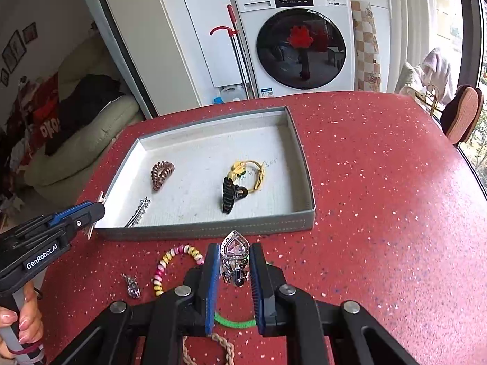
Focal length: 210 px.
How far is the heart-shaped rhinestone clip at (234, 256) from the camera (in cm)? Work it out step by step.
Actual span ≈ 3.4 cm
Edges: (233, 285), (235, 230)
Span in the image = √((235 − 233)² + (285 − 230)²) = 55 px
Depth = focal length × actual span / span in the image = 210 × 3.4 / 55 = 13.0 cm
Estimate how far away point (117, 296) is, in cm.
21.9
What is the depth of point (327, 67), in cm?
95.3
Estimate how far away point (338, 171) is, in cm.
25.9
